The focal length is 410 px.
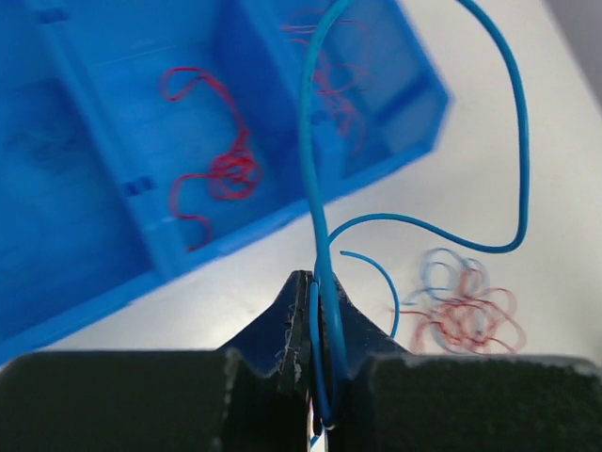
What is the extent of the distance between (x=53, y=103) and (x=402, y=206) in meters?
0.374

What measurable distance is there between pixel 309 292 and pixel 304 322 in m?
0.021

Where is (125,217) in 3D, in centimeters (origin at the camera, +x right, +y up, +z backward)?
(-16.0, 0.7, -38.0)

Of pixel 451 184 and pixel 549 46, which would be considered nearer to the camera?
pixel 451 184

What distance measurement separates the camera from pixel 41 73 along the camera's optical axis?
0.376m

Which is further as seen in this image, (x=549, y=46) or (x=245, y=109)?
(x=549, y=46)

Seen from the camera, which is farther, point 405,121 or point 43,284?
point 405,121

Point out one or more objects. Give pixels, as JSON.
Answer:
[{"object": "blue cable", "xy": [523, 142]}]

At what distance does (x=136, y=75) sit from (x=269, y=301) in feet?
0.854

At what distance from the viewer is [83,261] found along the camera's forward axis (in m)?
0.364

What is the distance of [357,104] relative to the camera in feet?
1.606

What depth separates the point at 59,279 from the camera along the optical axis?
0.356 meters

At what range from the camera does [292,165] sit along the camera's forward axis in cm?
39.7

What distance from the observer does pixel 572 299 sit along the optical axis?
54.3 centimetres

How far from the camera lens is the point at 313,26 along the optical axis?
1.601 feet

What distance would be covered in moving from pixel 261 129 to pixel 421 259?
0.777 ft

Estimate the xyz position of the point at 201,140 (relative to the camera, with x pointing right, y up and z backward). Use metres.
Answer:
(-0.100, 0.086, -0.421)

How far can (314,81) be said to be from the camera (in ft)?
1.565
